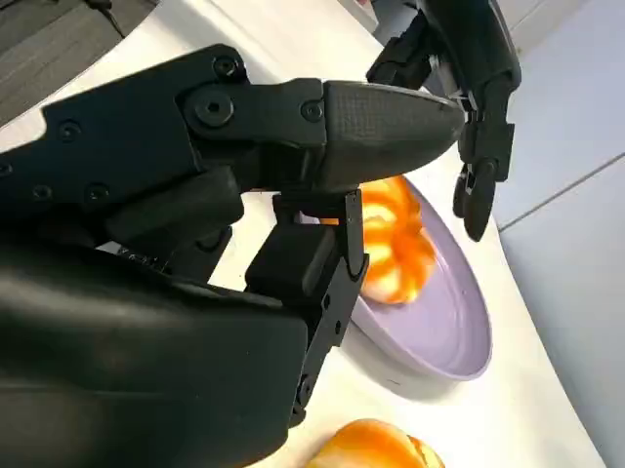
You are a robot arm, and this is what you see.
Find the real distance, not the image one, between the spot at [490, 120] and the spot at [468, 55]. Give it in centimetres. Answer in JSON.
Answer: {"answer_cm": 3.9}
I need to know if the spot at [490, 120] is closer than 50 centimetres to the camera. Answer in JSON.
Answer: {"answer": true}
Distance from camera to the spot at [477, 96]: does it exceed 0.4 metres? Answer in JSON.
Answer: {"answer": false}
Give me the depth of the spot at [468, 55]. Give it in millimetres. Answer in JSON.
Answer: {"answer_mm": 215}
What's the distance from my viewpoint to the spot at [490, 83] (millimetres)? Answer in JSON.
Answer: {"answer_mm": 217}
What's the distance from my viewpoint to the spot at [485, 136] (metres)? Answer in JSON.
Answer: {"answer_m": 0.225}
